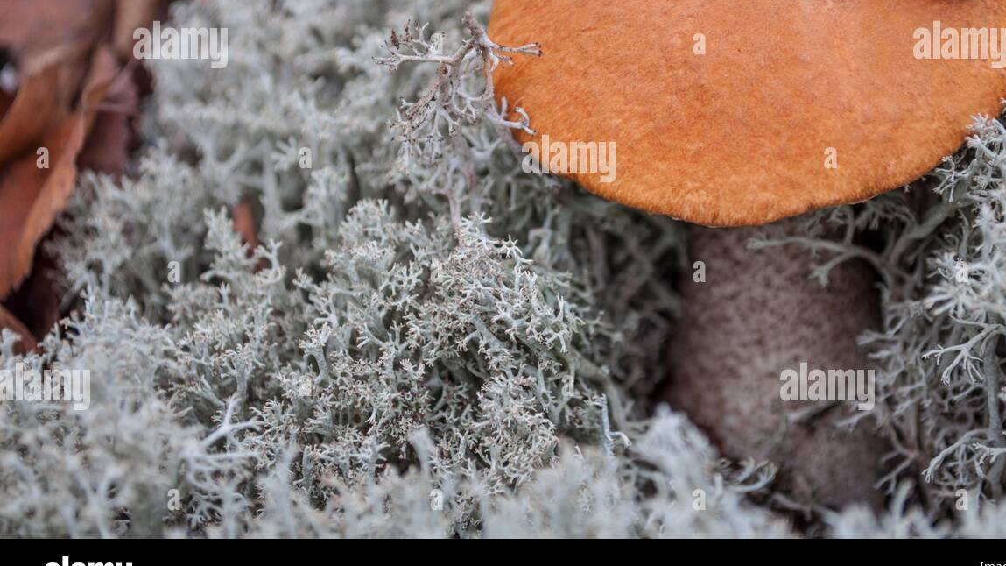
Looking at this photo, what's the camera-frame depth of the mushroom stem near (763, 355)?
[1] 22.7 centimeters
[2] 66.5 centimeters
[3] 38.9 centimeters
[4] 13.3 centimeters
1

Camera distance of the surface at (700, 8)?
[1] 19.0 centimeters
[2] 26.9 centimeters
1

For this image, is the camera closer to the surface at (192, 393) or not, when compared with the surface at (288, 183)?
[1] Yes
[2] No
1

